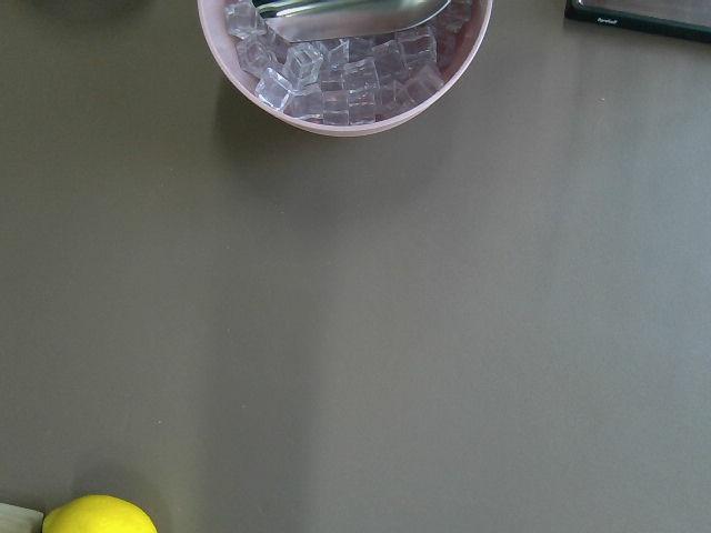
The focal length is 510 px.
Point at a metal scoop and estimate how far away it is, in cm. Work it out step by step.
Position in the image: (294, 19)
Endpoints: (266, 21), (427, 21)
Span in the image = 427 - 266 = 161 px
Physical span: about 11.6 cm
Depth = focal length * physical span / span in the image = 510 * 11.6 / 161 = 36.7 cm
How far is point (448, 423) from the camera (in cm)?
42.2
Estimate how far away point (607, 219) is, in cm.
42.7
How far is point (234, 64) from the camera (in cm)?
36.0
